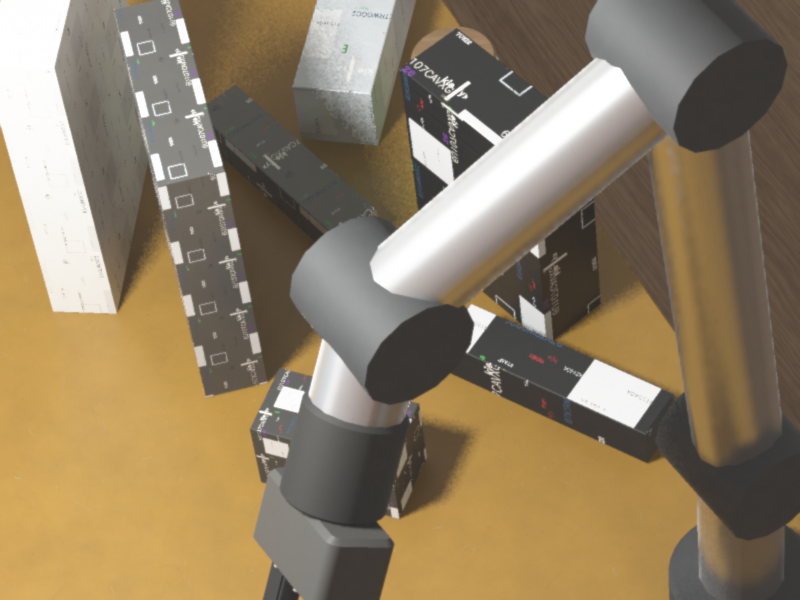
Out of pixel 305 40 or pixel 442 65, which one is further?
pixel 305 40

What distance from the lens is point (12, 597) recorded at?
2557 mm

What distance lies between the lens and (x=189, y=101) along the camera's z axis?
8.206ft

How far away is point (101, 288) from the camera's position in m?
2.70

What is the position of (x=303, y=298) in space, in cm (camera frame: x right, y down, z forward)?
(-6.3, -0.1, 212.7)

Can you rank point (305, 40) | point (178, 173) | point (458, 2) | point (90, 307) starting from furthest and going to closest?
point (458, 2) → point (305, 40) → point (90, 307) → point (178, 173)

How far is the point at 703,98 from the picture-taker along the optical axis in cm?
194.3

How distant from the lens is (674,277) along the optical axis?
2141 millimetres

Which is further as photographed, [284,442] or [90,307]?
[90,307]

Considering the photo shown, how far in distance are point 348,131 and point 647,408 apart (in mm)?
412

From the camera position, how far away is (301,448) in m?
2.14

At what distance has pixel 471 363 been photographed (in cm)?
262.3

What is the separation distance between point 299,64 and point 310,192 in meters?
0.12

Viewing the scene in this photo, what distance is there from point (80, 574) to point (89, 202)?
0.30 m

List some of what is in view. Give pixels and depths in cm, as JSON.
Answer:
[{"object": "box", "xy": [564, 385], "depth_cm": 258.7}]

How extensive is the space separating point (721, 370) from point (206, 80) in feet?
2.68

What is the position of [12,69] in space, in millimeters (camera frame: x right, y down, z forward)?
(-298, -177, 2491)

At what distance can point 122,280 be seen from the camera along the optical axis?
2742 millimetres
